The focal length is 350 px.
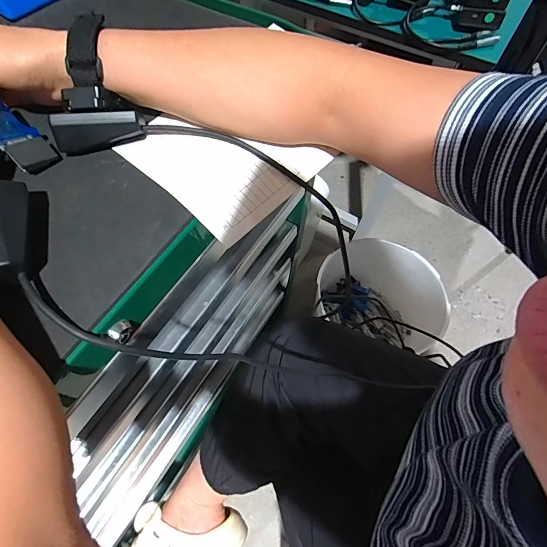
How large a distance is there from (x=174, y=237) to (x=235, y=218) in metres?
0.049

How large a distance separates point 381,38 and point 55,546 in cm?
79.6

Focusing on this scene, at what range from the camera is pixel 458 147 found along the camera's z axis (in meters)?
0.222

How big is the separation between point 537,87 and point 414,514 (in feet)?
0.902

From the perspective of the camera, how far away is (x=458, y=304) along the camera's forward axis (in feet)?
3.907

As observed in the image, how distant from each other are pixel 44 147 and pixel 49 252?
9.9 cm

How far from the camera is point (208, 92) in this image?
254 mm

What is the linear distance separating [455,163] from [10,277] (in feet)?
0.959

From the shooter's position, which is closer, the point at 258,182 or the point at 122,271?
the point at 122,271

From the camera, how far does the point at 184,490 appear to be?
1.982 ft

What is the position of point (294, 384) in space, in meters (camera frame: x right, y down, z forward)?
(0.022, 0.131, 0.442)

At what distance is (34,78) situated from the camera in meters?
0.252

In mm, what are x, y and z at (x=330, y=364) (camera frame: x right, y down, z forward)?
(66, 105, 438)

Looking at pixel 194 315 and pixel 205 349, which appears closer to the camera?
pixel 194 315

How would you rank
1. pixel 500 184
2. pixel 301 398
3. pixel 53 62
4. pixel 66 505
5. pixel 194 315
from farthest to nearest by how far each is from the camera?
1. pixel 301 398
2. pixel 194 315
3. pixel 53 62
4. pixel 500 184
5. pixel 66 505

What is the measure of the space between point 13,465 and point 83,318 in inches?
3.45

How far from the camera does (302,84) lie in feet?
0.822

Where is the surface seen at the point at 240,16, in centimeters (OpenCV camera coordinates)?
(-3.8, -29.5, 37.8)

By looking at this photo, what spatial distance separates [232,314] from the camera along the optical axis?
504mm

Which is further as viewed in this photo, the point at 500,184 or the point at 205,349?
the point at 205,349

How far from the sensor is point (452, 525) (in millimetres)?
233

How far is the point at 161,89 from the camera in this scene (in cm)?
25.6

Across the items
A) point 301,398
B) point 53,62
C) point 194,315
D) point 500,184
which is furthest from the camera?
point 301,398
